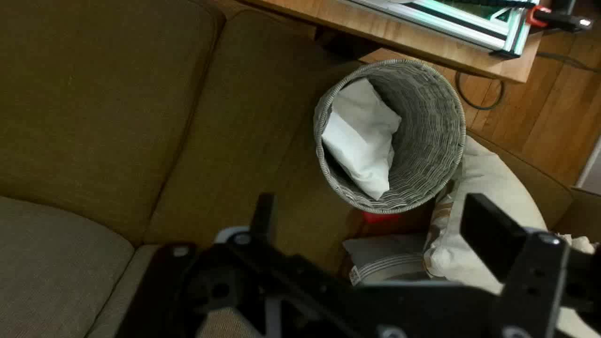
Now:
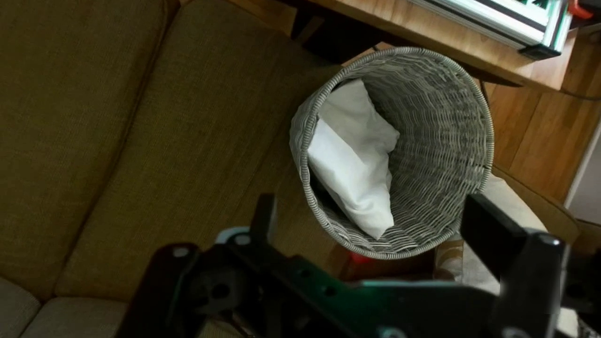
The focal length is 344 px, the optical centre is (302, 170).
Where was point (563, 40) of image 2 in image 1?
[522, 45]
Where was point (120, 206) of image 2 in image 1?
[187, 178]
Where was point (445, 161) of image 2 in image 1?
[433, 140]
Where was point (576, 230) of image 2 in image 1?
[569, 199]
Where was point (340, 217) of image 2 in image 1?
[349, 183]
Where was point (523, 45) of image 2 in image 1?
[490, 50]
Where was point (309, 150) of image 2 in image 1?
[323, 134]
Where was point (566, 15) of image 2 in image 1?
[524, 25]
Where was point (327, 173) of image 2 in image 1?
[337, 151]
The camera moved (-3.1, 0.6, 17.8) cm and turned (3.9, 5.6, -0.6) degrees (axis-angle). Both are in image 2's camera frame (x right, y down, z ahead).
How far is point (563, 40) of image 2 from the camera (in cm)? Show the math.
Match in image 1: (522, 45)
Lens distortion: small
Without the rotation = (522, 45) rotated by (-3.9, -5.6, 0.6) degrees = (474, 79)
Shift in x = 474 - 563 = -89 px
Pixels from centre = 474 - 302 = 172 px
Depth = (focal length · move right - pixels from centre · move ahead) / shift = (344 · (-3.1) - 172 · 17.8) / (-89) = (-1066.4 - 3061.6) / (-89) = -4128 / (-89) = 46.4 cm
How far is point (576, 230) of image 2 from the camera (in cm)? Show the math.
Match in image 1: (569, 199)
Lens distortion: small
Without the rotation = (569, 199) rotated by (-3.9, -5.6, 0.6) degrees = (520, 223)
Shift in x = 520 - 576 = -56 px
Pixels from centre = 520 - 302 = 218 px
Depth = (focal length · move right - pixels from centre · move ahead) / shift = (344 · (-3.1) - 218 · 17.8) / (-56) = (-1066.4 - 3880.4) / (-56) = -4946.8 / (-56) = 88.3 cm
